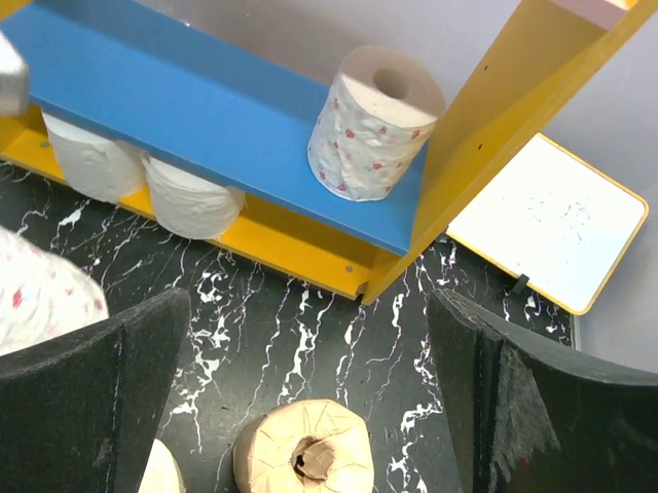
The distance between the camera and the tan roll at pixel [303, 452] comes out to 14.2 inches.
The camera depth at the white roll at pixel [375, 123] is 13.7 inches.
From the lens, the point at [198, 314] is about 18.7 inches away.
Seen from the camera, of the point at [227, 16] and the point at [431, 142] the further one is the point at [227, 16].
